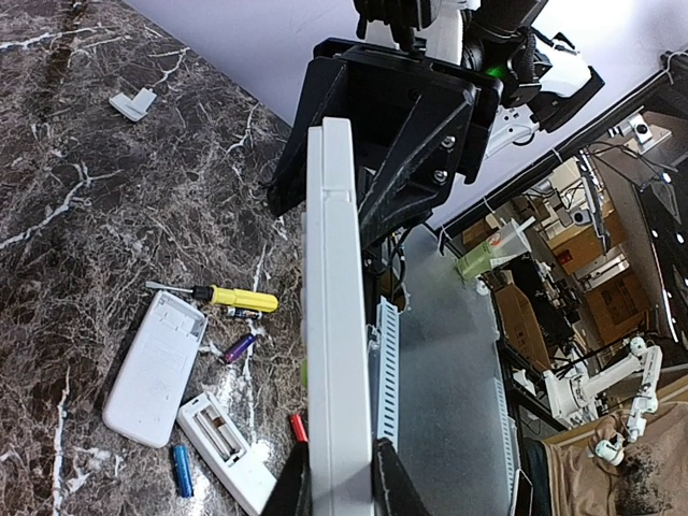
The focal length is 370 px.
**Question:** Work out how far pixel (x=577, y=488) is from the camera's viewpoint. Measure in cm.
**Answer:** Roughly 69.6 centimeters.

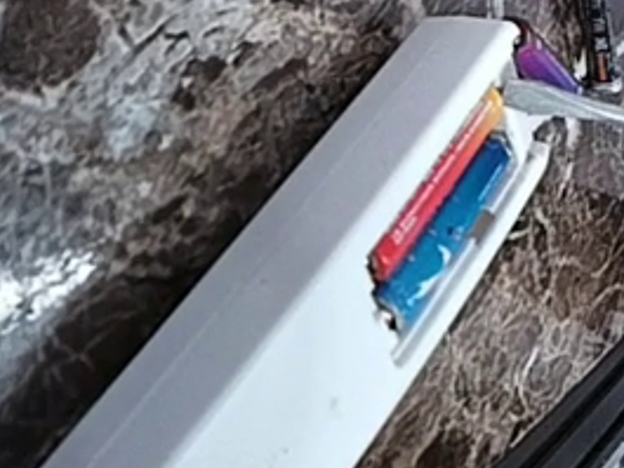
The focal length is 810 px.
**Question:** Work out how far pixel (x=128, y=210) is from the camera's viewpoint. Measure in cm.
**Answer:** Roughly 10.9 centimeters.

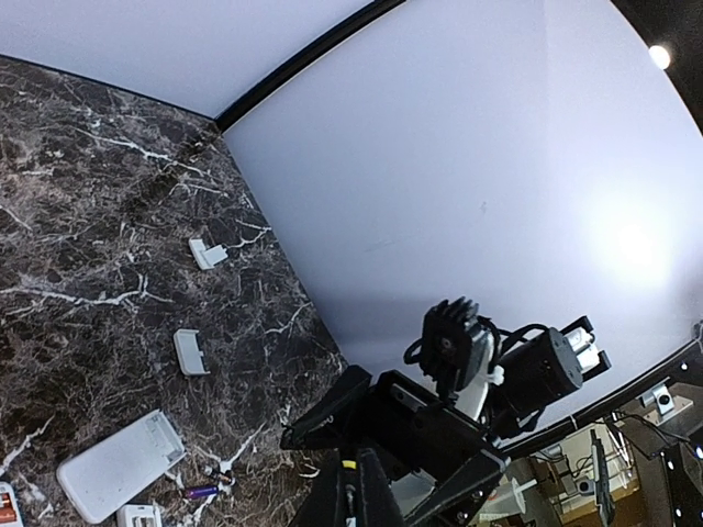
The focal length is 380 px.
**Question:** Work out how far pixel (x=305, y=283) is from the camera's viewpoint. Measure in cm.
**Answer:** Roughly 83.6 centimeters.

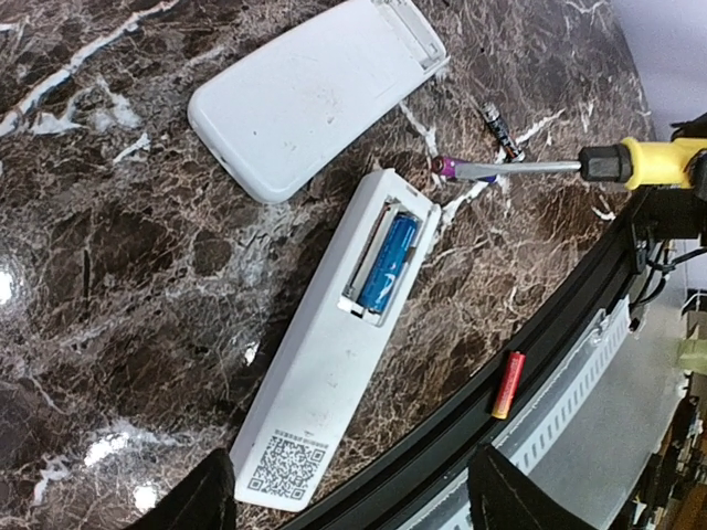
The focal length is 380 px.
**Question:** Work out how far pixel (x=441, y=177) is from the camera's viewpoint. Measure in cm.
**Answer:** Roughly 19.1 centimeters.

